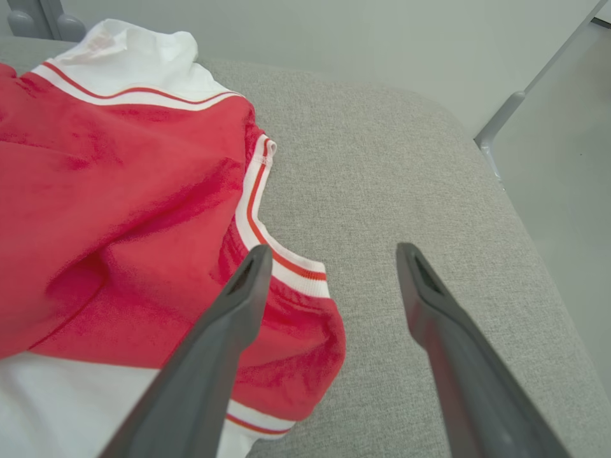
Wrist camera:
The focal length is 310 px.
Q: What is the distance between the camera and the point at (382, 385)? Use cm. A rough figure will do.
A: The depth is 19 centimeters.
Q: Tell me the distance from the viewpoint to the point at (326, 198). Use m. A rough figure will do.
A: Depth: 0.25 meters.
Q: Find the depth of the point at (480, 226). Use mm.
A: 281 millimeters or so.
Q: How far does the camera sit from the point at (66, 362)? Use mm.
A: 154 millimeters, roughly.
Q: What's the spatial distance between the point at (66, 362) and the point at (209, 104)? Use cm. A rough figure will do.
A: It comes to 20 centimeters.
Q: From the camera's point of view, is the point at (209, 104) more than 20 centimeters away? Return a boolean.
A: true
